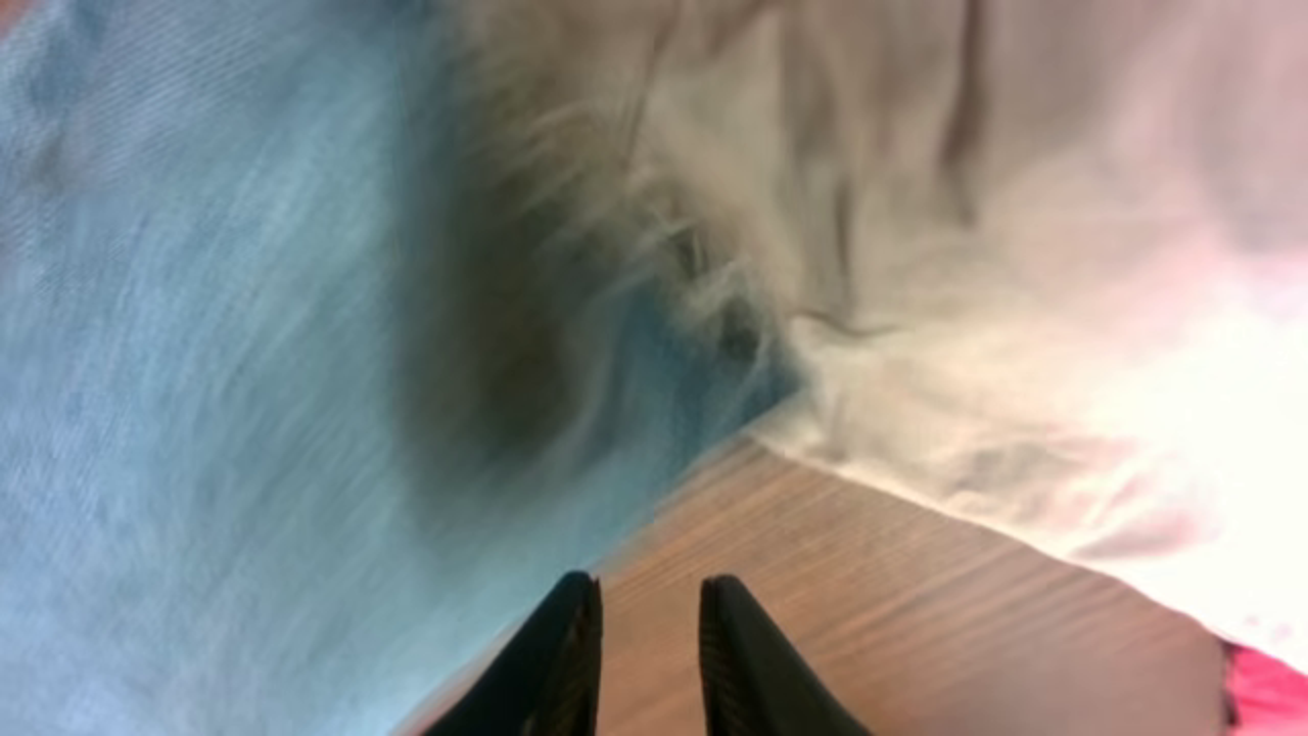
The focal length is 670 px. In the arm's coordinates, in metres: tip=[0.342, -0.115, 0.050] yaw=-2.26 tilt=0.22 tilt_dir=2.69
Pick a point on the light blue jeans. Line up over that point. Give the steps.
Light blue jeans: at (307, 493)
Spot straight below the gripper: (635, 381)
Gap right in the picture ≈ -0.078 m
Gap up in the picture ≈ -0.033 m
Picture right, in the arm's axes = (cos(yaw), sin(yaw)) = (cos(-2.26), sin(-2.26)) = (-0.636, -0.772)
Picture up, in the arm's axes = (-sin(yaw), cos(yaw)) = (0.772, -0.636)
Move = gap right · picture right + gap up · picture up = -0.078 · (-0.636, -0.772) + (-0.033) · (0.772, -0.636) = (0.024, 0.081) m
New position = tip + move = (0.342, -0.115) + (0.024, 0.081) = (0.366, -0.034) m
Length of the move = √(0.024² + 0.081²) = 0.084 m
Lined up before moving (within 0.02 m)? 0.084 ≥ 0.02, so no
